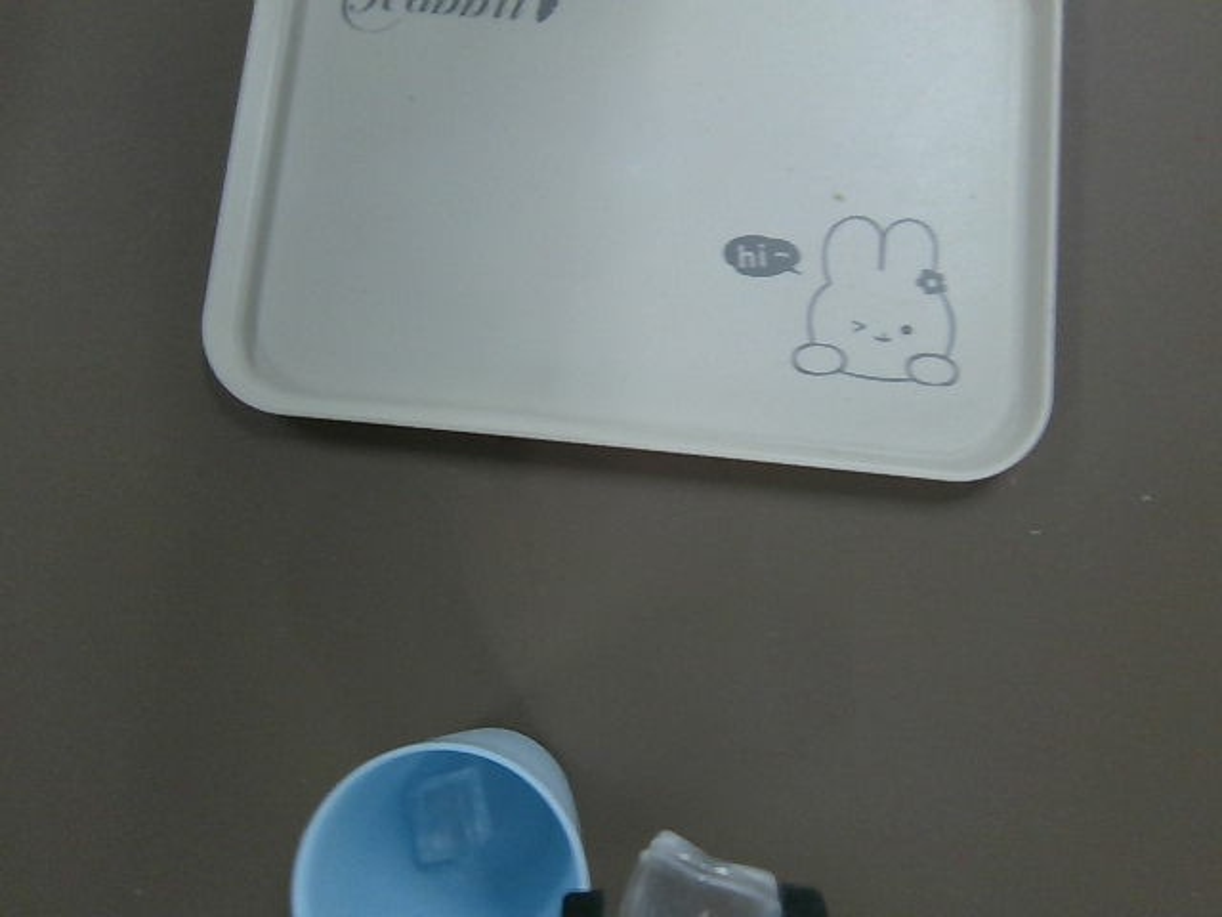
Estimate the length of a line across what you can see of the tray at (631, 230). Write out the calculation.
Actual size ≈ 31.7 cm
Edges: (219, 219), (1057, 243)
Size in pixels = √((1057 - 219)² + (243 - 219)²) = 838 px
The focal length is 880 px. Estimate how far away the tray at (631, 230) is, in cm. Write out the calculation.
Distance = focal length × actual size / size in pixels = 880 × 31.7 / 838 = 33.3 cm
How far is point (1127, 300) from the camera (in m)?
0.33
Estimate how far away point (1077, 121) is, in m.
0.34
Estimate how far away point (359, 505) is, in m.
0.33
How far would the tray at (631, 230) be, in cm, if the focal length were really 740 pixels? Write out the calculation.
Distance = focal length × actual size / size in pixels = 740 × 31.7 / 838 = 28.0 cm
